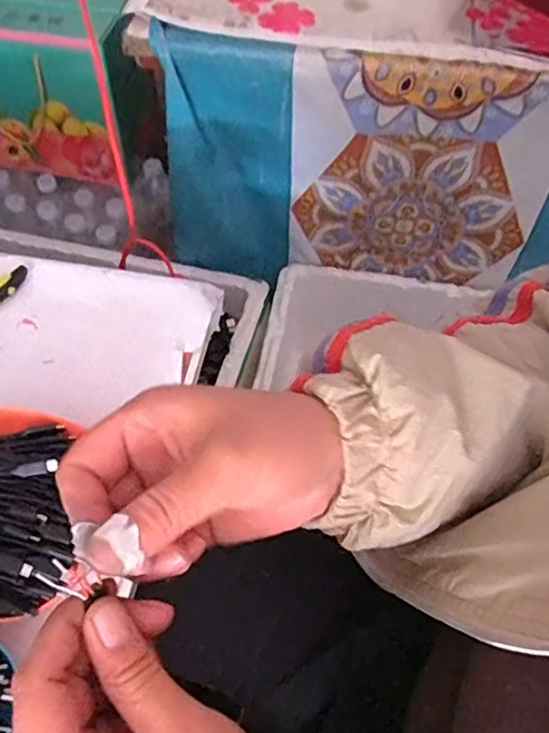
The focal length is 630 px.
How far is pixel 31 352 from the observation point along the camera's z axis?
0.51 m

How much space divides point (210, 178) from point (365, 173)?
8.24 inches

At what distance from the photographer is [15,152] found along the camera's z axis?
1.01 meters

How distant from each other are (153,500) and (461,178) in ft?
2.30

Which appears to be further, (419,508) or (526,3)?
(526,3)

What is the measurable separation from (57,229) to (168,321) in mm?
563

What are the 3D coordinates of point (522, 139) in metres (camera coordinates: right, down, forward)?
(0.280, -0.256, 0.749)

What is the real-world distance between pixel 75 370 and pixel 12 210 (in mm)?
624

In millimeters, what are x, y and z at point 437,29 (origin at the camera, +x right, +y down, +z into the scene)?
(178, -368, 728)

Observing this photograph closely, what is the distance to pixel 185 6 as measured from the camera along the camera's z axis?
0.75 meters

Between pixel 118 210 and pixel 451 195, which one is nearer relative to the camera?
pixel 451 195

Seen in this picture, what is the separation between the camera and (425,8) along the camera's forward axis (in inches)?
30.08

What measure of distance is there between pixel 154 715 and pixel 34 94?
0.94 meters

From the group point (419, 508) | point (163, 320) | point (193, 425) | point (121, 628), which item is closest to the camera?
point (121, 628)

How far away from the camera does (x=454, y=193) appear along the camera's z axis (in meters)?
0.83

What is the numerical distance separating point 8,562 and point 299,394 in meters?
0.22

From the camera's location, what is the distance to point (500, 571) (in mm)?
277

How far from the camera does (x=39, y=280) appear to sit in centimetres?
53.9

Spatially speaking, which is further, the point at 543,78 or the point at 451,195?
the point at 451,195

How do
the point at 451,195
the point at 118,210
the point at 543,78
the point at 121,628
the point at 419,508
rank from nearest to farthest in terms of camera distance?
1. the point at 121,628
2. the point at 419,508
3. the point at 543,78
4. the point at 451,195
5. the point at 118,210

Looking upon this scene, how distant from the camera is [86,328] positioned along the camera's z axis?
0.52 metres

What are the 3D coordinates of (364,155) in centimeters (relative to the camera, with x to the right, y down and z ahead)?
(10.8, -25.6, 79.5)

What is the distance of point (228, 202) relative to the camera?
0.90m
